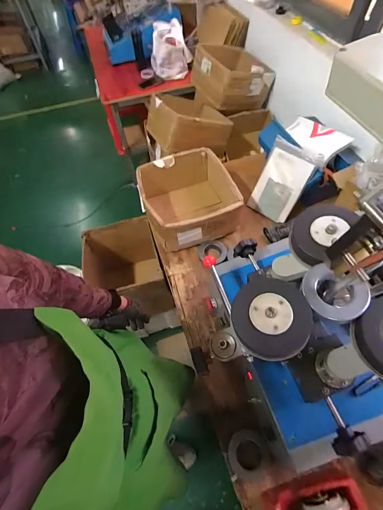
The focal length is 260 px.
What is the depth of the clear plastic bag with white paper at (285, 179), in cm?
102.5
